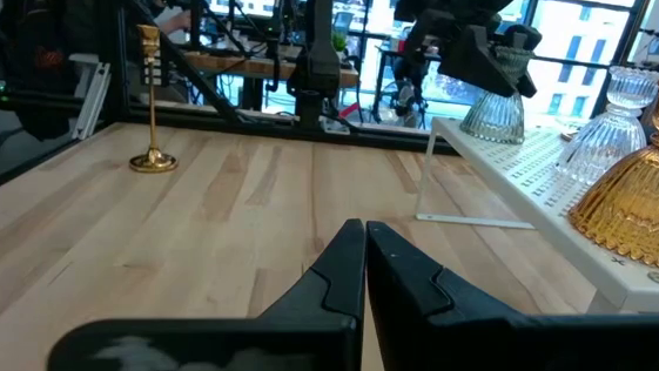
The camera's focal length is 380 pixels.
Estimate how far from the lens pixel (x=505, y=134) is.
approximately 39.8 centimeters
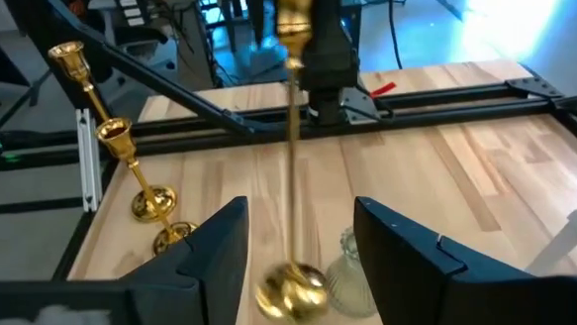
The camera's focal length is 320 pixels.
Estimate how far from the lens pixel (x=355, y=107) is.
approximately 54.1 centimeters
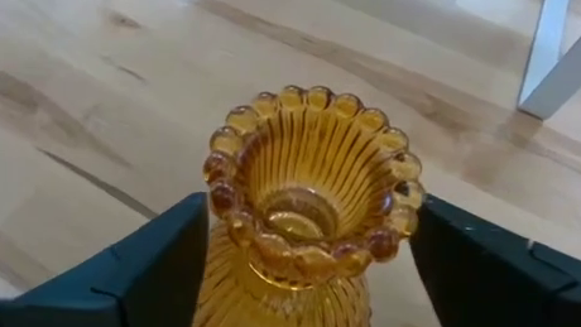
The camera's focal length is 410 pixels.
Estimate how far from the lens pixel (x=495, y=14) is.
approximately 26.9 centimeters
